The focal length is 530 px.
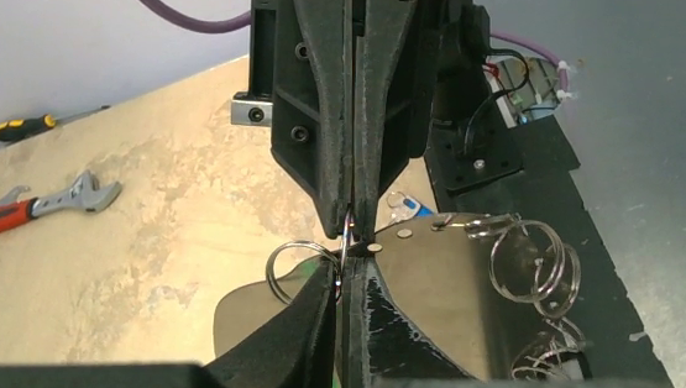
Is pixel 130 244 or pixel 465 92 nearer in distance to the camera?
pixel 465 92

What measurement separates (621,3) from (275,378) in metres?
0.58

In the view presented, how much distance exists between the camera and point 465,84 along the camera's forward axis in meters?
0.45

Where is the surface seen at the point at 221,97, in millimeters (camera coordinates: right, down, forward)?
(-154, -124, 686)

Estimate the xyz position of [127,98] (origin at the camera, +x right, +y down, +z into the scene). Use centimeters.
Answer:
(-32.9, -14.8, 83.3)

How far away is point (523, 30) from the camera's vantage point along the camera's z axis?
546 mm

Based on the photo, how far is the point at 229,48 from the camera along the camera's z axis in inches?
30.50

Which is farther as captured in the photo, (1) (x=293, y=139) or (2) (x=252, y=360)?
(1) (x=293, y=139)

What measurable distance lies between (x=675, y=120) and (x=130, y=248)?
53.6 centimetres

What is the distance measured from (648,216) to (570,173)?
7.0 cm

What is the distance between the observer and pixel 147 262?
55.5cm

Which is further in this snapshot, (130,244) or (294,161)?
(130,244)

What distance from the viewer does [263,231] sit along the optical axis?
52.1cm

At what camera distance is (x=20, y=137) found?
0.84 metres

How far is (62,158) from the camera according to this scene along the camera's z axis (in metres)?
0.73

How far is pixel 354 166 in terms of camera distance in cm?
14.1

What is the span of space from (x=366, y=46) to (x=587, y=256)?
298mm
